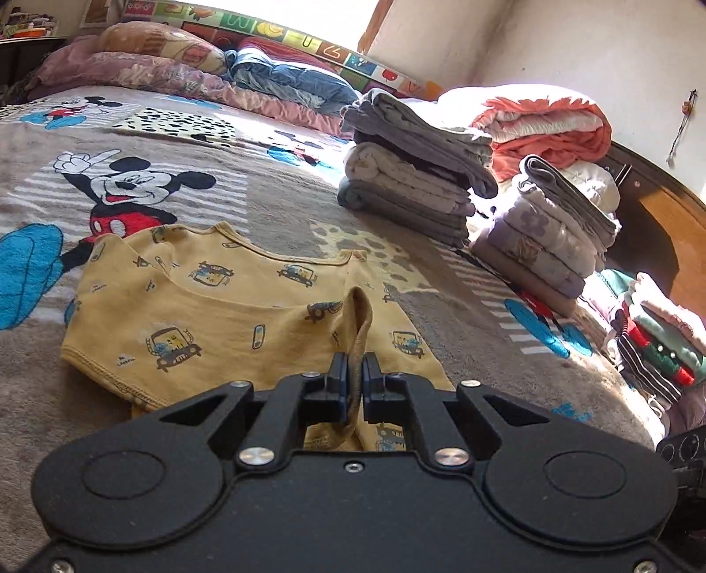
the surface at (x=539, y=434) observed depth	6.2cm
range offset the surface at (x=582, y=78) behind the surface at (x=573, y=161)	23.8cm
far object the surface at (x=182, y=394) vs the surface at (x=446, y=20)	the surface at (x=446, y=20)
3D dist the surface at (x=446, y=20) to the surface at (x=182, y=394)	209.6cm
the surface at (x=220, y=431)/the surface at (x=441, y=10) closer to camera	the surface at (x=220, y=431)
